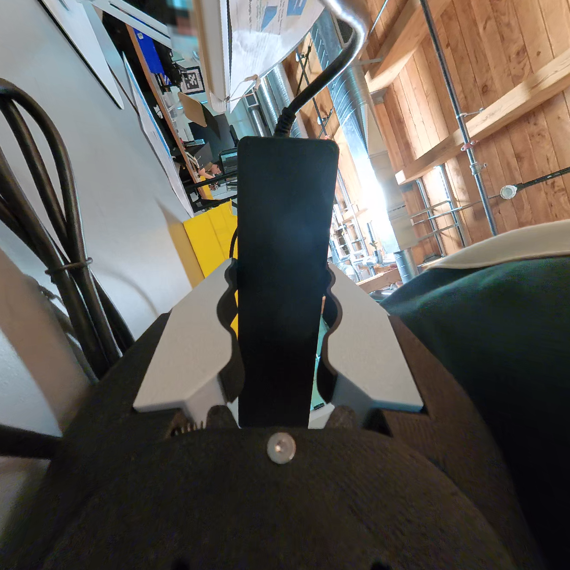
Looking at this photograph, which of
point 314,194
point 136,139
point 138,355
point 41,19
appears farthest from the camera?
point 136,139

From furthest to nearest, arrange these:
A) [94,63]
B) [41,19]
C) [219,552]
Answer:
[94,63]
[41,19]
[219,552]

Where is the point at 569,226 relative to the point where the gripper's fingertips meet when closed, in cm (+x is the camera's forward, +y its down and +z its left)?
(7.1, -4.0, -26.7)

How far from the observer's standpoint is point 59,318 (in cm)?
9.0

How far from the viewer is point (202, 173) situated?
3.879 meters

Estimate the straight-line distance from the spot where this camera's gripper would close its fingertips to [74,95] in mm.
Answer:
212

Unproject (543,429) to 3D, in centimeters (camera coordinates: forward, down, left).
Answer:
(13.6, 8.2, -14.7)

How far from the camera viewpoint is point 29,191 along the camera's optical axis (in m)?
0.100

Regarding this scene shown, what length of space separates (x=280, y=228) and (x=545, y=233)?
0.279 metres

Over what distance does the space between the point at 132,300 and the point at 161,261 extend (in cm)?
10.1

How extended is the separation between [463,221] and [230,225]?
3.358 meters

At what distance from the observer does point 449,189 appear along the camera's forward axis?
9.253 feet

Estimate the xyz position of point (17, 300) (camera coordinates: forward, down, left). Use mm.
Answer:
(77, 5, 86)

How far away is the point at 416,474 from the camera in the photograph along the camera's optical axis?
4.7 centimetres

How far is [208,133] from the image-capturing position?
4.407 metres

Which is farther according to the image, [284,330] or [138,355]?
[284,330]

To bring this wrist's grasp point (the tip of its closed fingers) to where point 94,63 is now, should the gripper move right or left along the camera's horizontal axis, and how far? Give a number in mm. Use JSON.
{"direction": "left", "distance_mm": 209}

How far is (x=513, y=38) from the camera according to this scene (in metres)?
1.919

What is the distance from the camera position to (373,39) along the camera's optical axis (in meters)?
3.117

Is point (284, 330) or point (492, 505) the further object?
point (284, 330)

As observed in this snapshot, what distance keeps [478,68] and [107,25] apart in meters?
3.133

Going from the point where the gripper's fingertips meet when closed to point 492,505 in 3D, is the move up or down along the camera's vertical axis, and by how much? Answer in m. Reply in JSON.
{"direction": "down", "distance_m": 0.057}

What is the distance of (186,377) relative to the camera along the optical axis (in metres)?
0.069

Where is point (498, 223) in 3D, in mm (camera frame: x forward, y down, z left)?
(2503, -639, -2239)

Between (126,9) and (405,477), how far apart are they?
489 mm

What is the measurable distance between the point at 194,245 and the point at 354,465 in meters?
0.470

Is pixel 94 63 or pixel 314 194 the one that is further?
pixel 94 63
